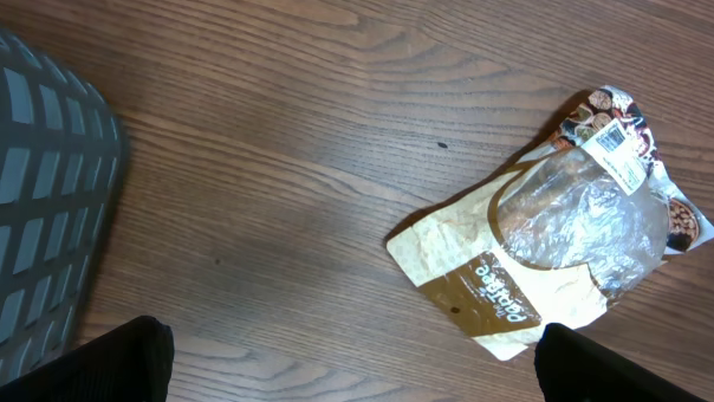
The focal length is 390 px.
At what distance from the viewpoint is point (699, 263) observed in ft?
1.150

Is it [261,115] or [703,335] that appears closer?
[261,115]

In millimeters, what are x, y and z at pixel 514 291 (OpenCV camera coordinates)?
(115, 66, 281)

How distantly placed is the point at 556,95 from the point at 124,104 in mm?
348

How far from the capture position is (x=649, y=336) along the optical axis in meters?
0.350

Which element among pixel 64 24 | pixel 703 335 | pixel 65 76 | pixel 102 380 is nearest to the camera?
pixel 102 380

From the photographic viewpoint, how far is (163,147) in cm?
29.4

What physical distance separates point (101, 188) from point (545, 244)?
0.306 m

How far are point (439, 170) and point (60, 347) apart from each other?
302 mm

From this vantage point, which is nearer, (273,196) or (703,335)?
(273,196)

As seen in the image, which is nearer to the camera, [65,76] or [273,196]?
[65,76]

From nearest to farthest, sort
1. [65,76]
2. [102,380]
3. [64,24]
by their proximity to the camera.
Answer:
[102,380] → [65,76] → [64,24]

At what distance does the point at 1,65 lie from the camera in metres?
0.142

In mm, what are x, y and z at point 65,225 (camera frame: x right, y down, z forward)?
(-160, 13, 206)

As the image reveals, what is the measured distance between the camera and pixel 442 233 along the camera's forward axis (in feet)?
0.974

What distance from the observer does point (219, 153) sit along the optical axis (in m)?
0.299

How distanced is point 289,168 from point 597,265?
243mm

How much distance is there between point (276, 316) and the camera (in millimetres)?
312

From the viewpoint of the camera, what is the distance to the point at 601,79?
329 mm

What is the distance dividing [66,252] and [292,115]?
0.175 metres

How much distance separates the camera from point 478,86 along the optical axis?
318 millimetres

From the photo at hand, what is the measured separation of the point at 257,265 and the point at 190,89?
14.7 cm

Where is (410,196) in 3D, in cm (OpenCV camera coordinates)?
(4.4, -0.3, 31.7)
